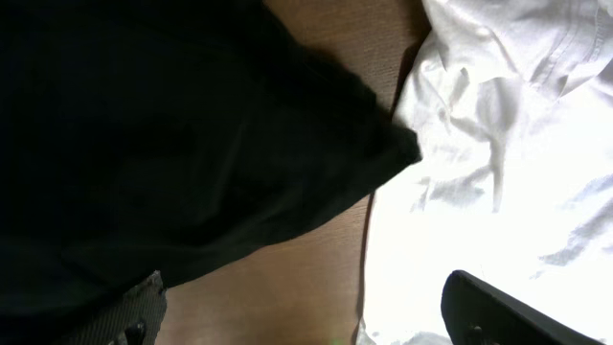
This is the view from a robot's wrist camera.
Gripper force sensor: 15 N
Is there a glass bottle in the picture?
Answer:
No, there is no glass bottle in view.
What's the range from the camera to the black shorts at <145, 126>? Tell me briefly.
Answer:
Depth: 22.2 centimeters.
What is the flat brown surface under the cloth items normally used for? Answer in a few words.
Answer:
Holding or supporting things
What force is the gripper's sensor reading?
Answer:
The gripper's force sensor reads 15 N.
What's the z-distance of the surface at <311, 172> from the camera? Answer in a sentence.
Answer:
It's about 24.5 centimeters away.
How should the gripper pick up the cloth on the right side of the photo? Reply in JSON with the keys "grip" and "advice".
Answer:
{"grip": "gentle pinch", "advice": "Pinch a raised fold or an edge and lift slowly so the cloth doesn't snag."}
Out of the surface at <562, 13> and the white shirt at <498, 172>, which is closer in? Answer in a sentence.
Answer:
The surface at <562, 13> is nearer the lens.
